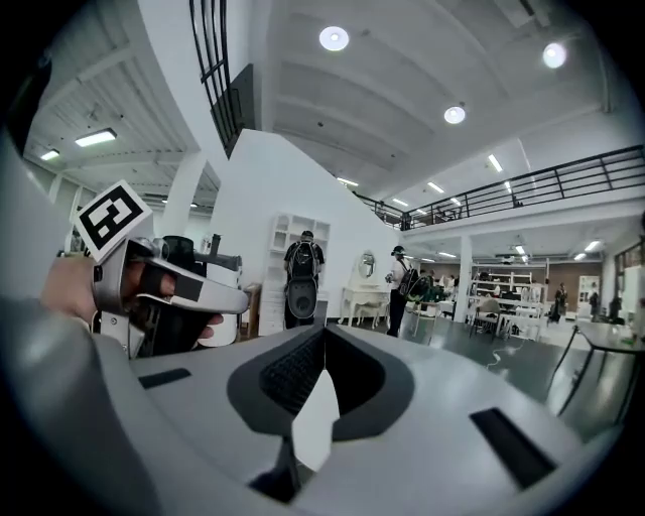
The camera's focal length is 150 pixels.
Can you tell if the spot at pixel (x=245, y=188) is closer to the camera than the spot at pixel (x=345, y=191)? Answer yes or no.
Yes.

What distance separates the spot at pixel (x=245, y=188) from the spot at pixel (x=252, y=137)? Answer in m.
A straight line from the spot at pixel (x=245, y=188) to the spot at pixel (x=252, y=137) would be 1.24 meters long.

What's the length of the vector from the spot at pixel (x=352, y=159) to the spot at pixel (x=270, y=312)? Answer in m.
The actual distance between the spot at pixel (x=352, y=159) and the spot at pixel (x=270, y=312) is close to 7.18 meters.

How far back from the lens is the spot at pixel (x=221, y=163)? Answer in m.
The z-distance from the camera to the spot at pixel (x=221, y=163) is 2.15 meters.

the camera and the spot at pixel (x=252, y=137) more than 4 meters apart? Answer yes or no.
No.

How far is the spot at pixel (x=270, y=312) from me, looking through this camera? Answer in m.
From the lens, the spot at pixel (x=270, y=312) is about 2.01 meters away.

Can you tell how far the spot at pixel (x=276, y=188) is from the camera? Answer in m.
In camera coordinates, the spot at pixel (x=276, y=188) has a depth of 2.62 meters.

